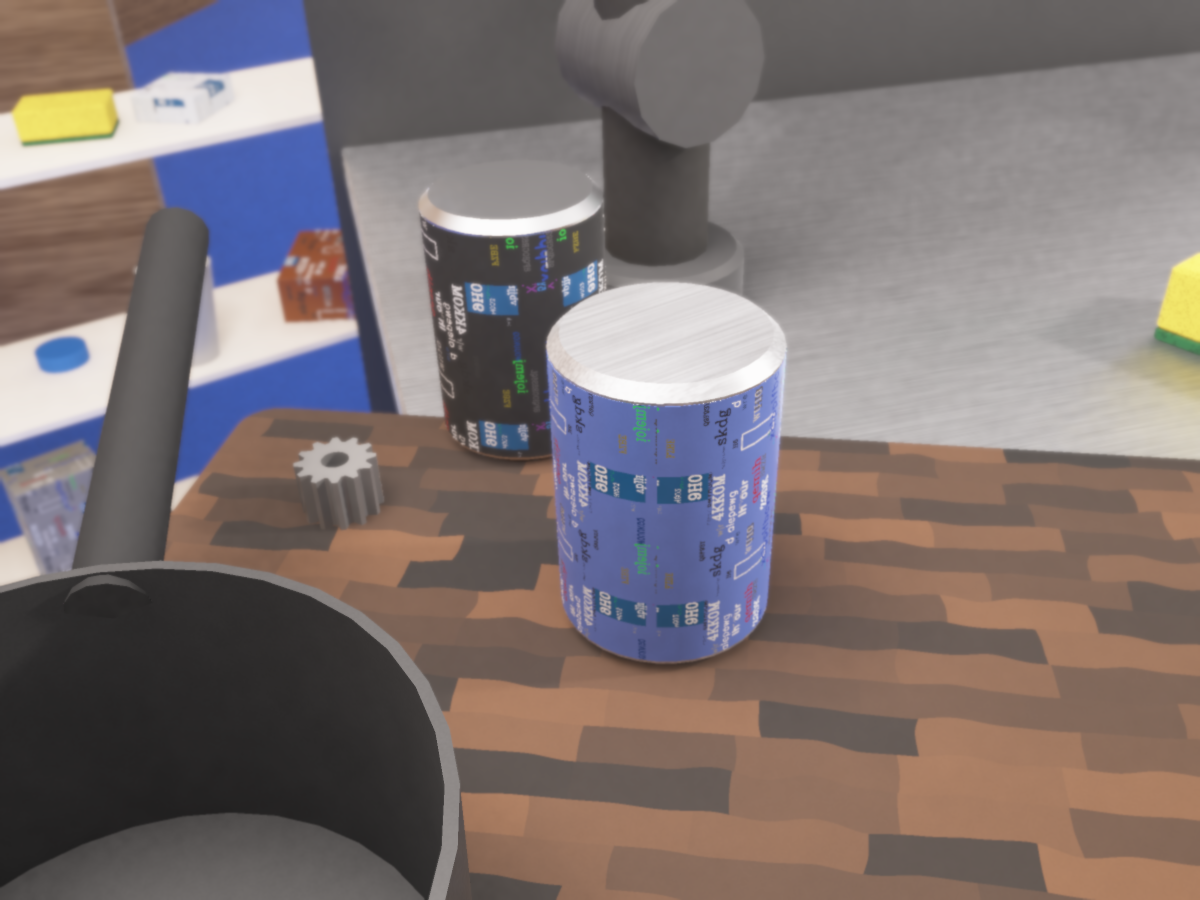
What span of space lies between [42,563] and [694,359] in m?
1.189

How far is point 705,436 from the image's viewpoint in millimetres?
324

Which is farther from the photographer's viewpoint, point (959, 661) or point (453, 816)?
point (959, 661)

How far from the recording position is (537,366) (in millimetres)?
451

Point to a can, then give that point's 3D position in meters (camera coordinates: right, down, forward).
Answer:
(506, 293), at (-0.036, -0.060, 0.432)

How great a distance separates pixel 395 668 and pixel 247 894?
10.2cm

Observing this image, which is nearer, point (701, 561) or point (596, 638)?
point (701, 561)

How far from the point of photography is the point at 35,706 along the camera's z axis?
0.292 m

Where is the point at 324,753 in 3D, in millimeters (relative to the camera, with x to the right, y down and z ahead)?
(-74, 82, 302)

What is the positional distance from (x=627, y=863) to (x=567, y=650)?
8.7 cm

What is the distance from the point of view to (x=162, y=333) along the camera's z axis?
348 millimetres

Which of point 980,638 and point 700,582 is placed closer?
point 700,582

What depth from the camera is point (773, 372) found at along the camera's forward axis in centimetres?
33.0

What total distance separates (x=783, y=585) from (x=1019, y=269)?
312 mm

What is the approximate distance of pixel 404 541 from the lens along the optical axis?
43.8 cm

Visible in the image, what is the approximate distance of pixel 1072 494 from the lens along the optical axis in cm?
45.1

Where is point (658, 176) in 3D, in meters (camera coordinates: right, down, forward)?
(0.028, -0.130, 0.534)

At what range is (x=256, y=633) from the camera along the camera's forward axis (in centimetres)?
28.6
